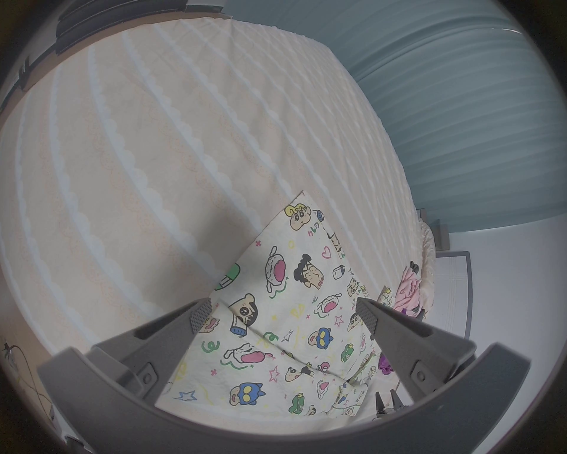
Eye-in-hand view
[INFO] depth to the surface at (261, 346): 16.1 cm
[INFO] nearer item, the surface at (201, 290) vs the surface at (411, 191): the surface at (201, 290)
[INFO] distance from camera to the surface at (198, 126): 16.1 cm
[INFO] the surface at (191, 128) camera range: 15.5 cm
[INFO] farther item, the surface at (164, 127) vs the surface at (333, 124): the surface at (333, 124)
